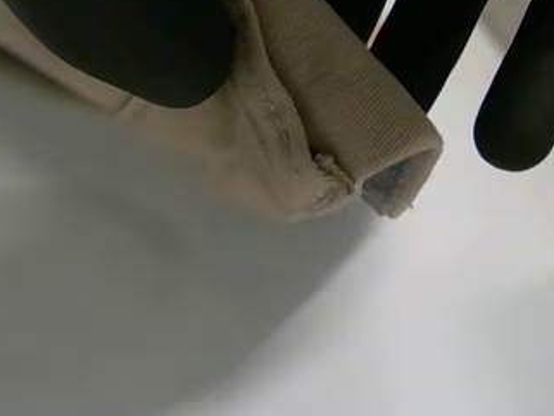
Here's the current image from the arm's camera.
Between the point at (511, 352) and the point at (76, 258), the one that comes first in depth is the point at (76, 258).
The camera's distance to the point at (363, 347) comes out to 253 mm.
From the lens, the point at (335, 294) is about 259 mm away.
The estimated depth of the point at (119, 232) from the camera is 207 mm.
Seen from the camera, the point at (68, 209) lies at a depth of 198 mm.
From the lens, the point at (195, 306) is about 211 mm away.
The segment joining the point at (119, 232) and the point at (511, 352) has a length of 206 mm.
